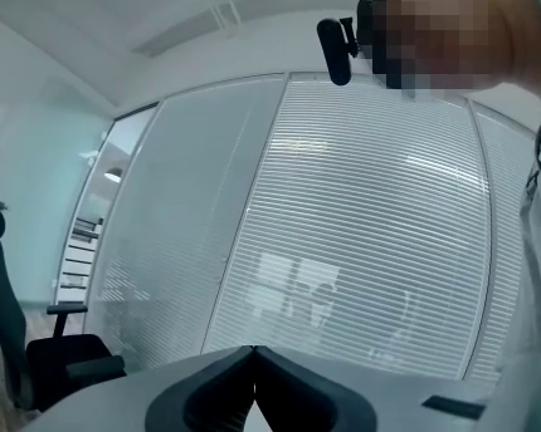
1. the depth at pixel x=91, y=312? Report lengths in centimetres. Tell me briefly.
The camera sees pixel x=91, y=312 at a depth of 94.2 cm.
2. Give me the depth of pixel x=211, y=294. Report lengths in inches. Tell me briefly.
The camera sees pixel x=211, y=294 at a depth of 30.4 in.
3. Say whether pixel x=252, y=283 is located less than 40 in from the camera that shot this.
Yes.
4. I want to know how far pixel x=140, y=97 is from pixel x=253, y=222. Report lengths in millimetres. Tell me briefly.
The actual distance between pixel x=140, y=97 and pixel x=253, y=222 is close to 2112 mm.
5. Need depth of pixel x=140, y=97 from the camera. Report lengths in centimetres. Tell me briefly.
Pixel x=140, y=97 has a depth from the camera of 173.1 cm.
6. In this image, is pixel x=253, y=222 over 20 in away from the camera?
Yes.
